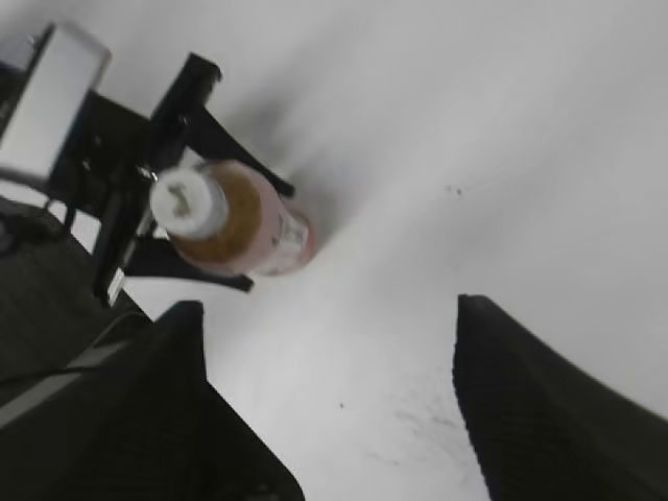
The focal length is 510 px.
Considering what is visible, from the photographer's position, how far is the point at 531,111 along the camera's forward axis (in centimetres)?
44.6

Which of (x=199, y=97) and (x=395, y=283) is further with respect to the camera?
(x=395, y=283)

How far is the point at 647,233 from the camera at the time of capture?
42.4cm

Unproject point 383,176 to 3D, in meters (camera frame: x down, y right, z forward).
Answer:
(-0.047, 0.041, 0.450)

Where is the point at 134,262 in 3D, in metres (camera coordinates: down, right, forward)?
(0.018, -0.116, 0.295)

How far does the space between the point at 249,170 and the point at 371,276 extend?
7.23 inches

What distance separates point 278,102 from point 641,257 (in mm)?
335

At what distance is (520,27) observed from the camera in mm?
457

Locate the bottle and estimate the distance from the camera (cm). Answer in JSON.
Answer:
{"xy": [242, 221], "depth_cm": 26.3}

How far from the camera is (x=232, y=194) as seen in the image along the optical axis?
0.26 m

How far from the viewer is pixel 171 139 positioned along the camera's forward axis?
308mm

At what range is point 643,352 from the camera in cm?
41.1

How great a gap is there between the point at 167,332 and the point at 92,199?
0.737 feet

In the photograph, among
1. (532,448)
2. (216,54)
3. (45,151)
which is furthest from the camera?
(216,54)

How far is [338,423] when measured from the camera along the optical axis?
1.386 ft

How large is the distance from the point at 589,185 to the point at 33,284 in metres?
1.34

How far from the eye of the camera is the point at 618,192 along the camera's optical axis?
431 millimetres

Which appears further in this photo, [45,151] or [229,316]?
[229,316]
